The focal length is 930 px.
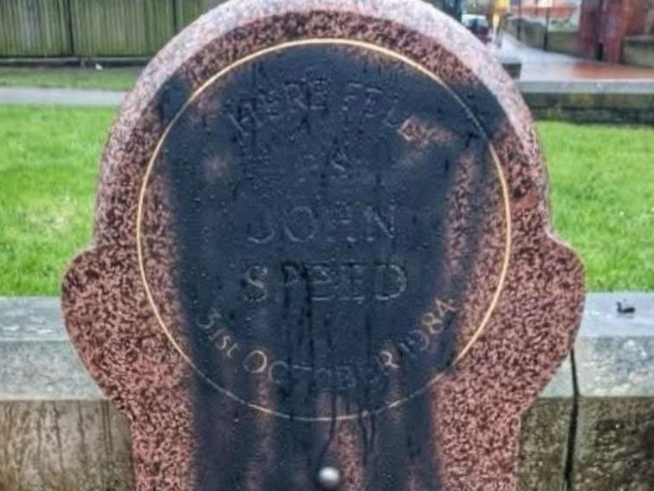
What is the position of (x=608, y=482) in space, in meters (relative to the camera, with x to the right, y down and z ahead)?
(0.84, 0.71, 2.78)

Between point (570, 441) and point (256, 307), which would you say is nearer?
point (256, 307)

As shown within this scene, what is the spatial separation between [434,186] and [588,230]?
3.25m

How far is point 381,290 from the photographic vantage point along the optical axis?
6.88 feet

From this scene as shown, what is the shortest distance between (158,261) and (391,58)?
0.67 m

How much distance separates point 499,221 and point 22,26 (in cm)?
1910

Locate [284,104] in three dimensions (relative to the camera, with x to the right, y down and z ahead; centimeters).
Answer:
(-9, -30, 198)

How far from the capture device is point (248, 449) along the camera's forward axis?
7.24 ft

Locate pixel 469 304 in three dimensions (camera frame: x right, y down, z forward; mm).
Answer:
(319, 131, 2086)

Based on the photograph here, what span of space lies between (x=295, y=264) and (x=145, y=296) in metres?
0.34

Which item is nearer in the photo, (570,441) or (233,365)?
(233,365)

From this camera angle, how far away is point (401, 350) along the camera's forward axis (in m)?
2.13

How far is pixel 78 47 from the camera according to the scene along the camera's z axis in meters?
19.5

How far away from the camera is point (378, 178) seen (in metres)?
2.02

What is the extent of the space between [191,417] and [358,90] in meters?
0.85

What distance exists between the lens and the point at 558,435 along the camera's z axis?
8.91 feet

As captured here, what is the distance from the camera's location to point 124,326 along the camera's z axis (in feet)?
6.90

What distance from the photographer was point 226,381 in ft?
7.05

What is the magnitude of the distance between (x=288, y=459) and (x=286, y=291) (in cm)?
42

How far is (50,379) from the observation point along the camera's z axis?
2.67 metres

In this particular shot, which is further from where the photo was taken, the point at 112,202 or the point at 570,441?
the point at 570,441
